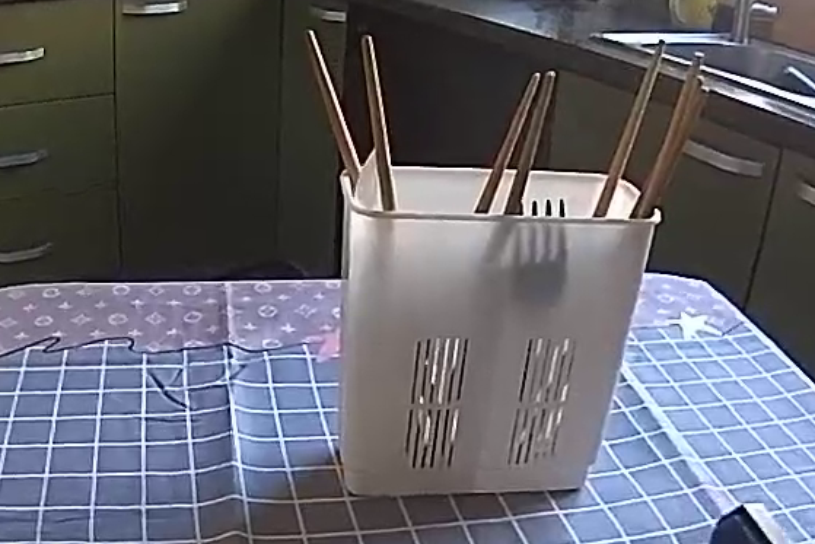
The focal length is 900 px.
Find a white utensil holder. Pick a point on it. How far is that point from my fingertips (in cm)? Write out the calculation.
Where the fingertips would meet: pixel (334, 502), depth ≈ 13.1 cm
White utensil holder: pixel (486, 330), depth ≈ 40.1 cm
Ahead = object depth - fingertip depth = 40.1 - 13.1 = 27.0 cm
Right of the fingertips ≈ 6.8 cm
Down from the fingertips ≈ -0.7 cm
Straight-line distance = √(ahead² + right² + down²) = √(27.0² + 6.8² + (-0.7)²) = 27.9 cm
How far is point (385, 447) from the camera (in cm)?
42.9
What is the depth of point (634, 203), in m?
0.392
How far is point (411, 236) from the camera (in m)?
0.377
